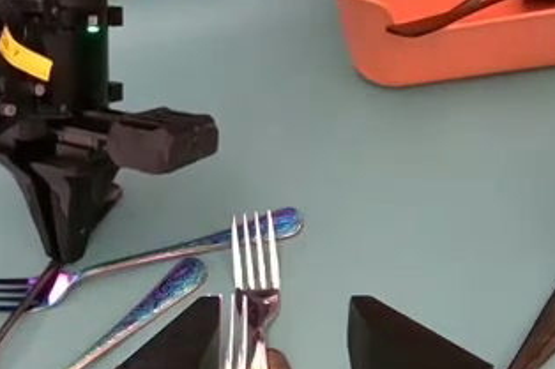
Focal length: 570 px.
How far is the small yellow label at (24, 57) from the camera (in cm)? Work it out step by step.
Physical size ≈ 2.5 cm
Edge pixels: (0, 40), (49, 75)
Size in the image = √((49 − 0)² + (75 − 40)²) = 60 px
Distance from the camera = focal length × physical size ÷ size in the image = 570 × 2.5 ÷ 60 = 23.8 cm
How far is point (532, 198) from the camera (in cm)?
30.2
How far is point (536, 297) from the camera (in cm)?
26.9
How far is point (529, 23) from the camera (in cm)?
31.8
